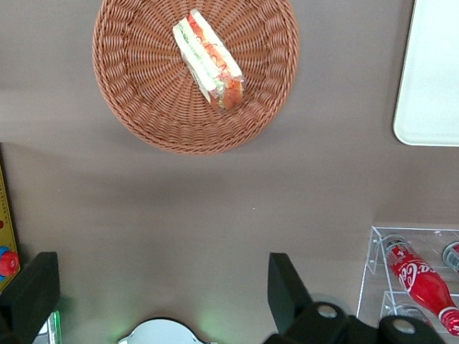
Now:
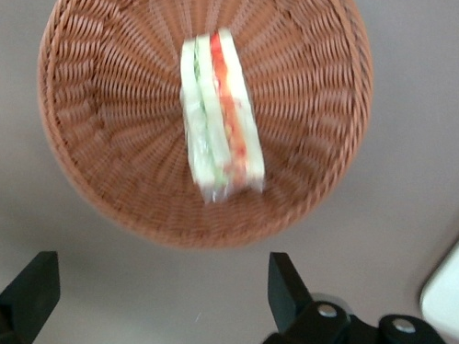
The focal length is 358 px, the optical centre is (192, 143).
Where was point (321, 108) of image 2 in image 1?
[270, 32]
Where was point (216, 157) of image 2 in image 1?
[212, 74]
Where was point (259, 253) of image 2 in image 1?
[274, 144]
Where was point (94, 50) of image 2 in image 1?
[121, 54]
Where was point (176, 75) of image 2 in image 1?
[175, 49]
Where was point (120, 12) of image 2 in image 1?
[129, 25]
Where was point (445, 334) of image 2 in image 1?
[421, 150]
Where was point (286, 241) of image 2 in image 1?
[287, 130]
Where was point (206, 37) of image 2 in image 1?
[184, 18]
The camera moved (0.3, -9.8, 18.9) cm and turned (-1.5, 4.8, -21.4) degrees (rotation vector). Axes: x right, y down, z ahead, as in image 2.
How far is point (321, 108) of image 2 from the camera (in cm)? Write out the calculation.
In image 1: (270, 32)
Lens distortion: small
Corrected for the turn = (270, 32) rotated by (1.5, -4.8, 21.4) degrees = (276, 54)
Parallax in y = 54 - 108 = -54 px
Pixels from centre = 54 - 143 = -89 px
Depth = (focal length * move down - pixels from centre * move ahead) / parallax = (358 * (-9.8) - (-89) * 18.9) / (-54) = (-3508.4 - (-1682.1)) / (-54) = -1826.3 / (-54) = 33.8 cm
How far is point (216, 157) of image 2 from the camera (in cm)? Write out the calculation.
In image 1: (212, 74)
Lens distortion: small
Corrected for the turn = (212, 74) rotated by (1.5, -4.8, 21.4) degrees = (208, 71)
Parallax in y = 71 - 157 = -86 px
Pixels from centre = 71 - 143 = -72 px
Depth = (focal length * move down - pixels from centre * move ahead) / parallax = (358 * (-9.8) - (-72) * 18.9) / (-86) = (-3508.4 - (-1360.8)) / (-86) = -2147.6 / (-86) = 25.0 cm
